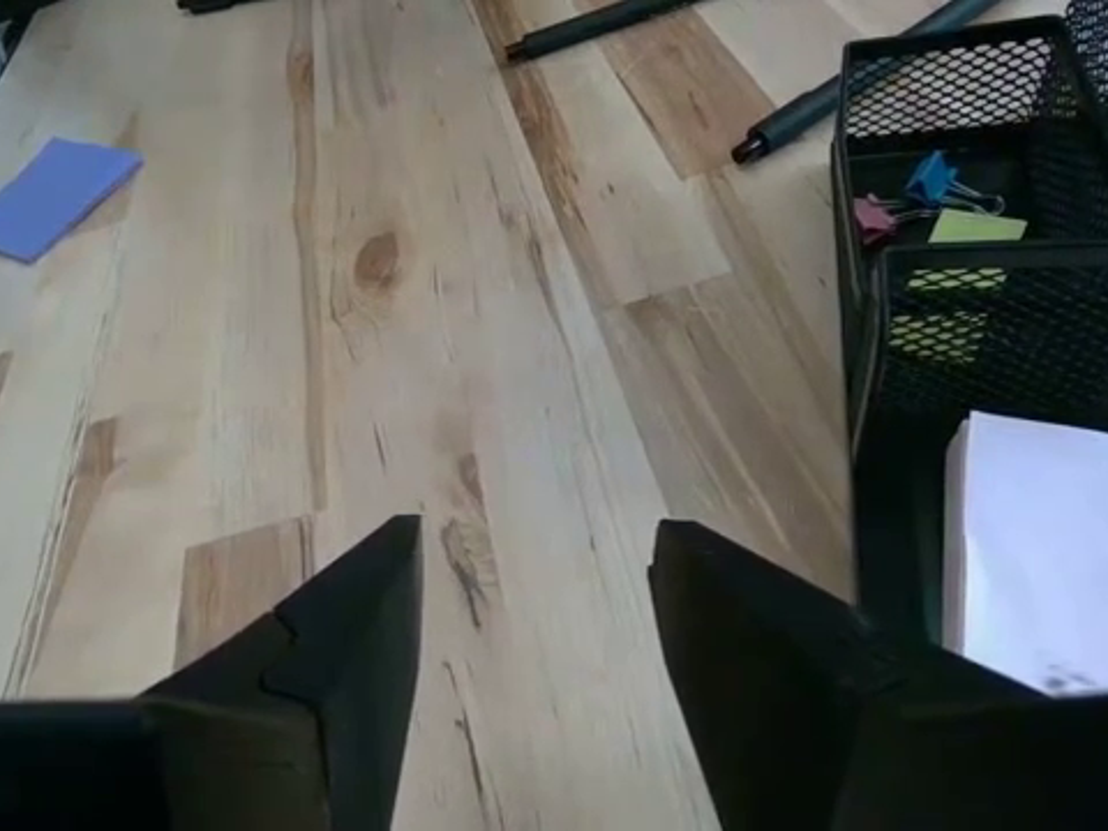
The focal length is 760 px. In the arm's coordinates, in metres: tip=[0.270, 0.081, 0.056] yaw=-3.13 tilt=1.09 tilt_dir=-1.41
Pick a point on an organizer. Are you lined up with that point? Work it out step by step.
Organizer: at (1039, 326)
Spot straight below the gripper: (616, 707)
Error right in the image ≈ 0.094 m
Error up in the image ≈ 0.051 m
Image right, in the arm's axes = (cos(yaw), sin(yaw)) = (cos(-3.13), sin(-3.13)) = (-1.000, -0.012)
Image up, in the arm's axes = (-sin(yaw), cos(yaw)) = (0.012, -1.000)
Move = error right × image right + error up × image up = 0.094 × (-1.000, -0.012) + 0.051 × (0.012, -1.000) = (-0.093, -0.052) m
New position = tip + move = (0.270, 0.081) + (-0.093, -0.052) = (0.177, 0.029) m
Distance to move = √((-0.093)² + (-0.052)²) = 0.107 m
Lined up (within 0.02 m)? 0.107 ≥ 0.02, so no
